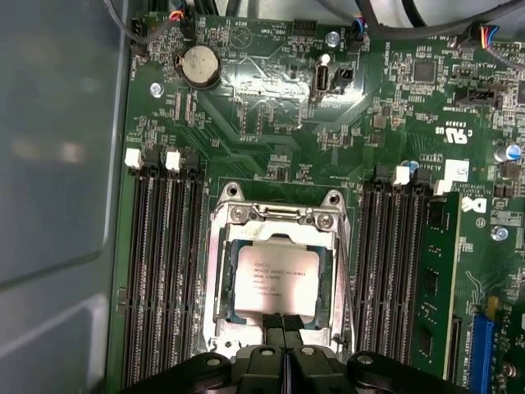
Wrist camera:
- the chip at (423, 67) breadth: 1 centimetre.
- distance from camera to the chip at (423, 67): 18 centimetres.
